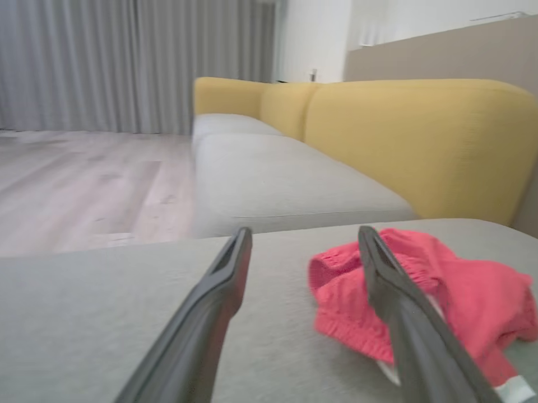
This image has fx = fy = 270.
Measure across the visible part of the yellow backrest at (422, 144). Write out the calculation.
Real size ≈ 41.6 cm
Edges: (417, 213), (428, 80)
Apparent size = sqrt((428 - 417)^2 + (213 - 80)^2) = 133 px
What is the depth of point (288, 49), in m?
2.83
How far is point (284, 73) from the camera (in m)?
2.98
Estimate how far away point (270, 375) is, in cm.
20.7
